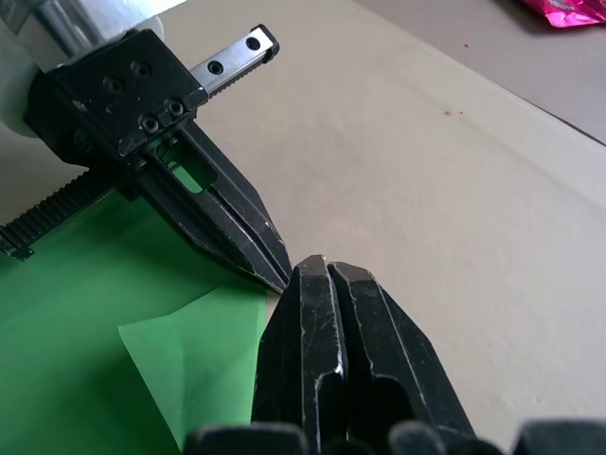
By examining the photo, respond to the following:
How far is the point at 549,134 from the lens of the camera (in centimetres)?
22.4

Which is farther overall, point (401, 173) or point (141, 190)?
point (401, 173)

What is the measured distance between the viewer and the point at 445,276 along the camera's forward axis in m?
0.16

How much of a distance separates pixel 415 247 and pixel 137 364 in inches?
4.88

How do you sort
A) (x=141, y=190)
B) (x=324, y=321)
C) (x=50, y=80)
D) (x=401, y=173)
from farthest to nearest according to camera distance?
(x=401, y=173) > (x=141, y=190) > (x=50, y=80) > (x=324, y=321)

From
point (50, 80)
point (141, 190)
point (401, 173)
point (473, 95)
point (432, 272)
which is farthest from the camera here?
point (473, 95)

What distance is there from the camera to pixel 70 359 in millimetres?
129

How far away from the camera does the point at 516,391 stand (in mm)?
135

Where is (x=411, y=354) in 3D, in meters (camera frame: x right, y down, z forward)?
(0.019, 0.022, 0.063)

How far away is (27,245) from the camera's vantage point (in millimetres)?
134

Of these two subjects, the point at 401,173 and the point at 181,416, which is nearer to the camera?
the point at 181,416

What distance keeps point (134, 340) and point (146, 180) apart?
0.191 ft

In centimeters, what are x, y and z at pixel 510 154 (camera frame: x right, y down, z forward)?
(12.1, -4.2, 21.3)

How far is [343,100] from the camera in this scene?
0.23m

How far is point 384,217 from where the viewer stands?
0.18 metres

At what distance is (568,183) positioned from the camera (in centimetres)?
20.1

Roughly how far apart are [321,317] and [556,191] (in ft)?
0.62

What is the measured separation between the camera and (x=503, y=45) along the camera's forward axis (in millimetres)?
250

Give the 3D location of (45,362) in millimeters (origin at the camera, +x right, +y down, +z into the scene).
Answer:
(-91, 48, 128)

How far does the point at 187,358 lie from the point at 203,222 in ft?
0.16

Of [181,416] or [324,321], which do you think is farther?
[181,416]

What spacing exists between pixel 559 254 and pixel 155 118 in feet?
0.61
